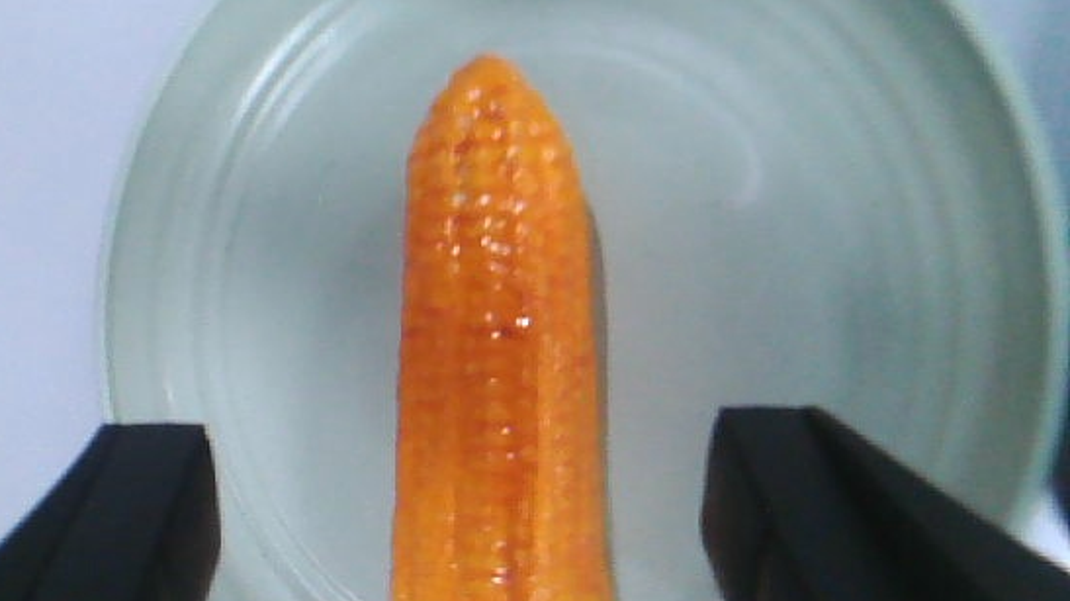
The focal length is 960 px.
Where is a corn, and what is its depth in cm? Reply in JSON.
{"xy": [503, 367], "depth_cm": 18.2}
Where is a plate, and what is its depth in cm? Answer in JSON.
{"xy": [797, 169], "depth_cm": 20.2}
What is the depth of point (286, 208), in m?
0.241
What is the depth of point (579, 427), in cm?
18.7
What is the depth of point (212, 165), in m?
0.241
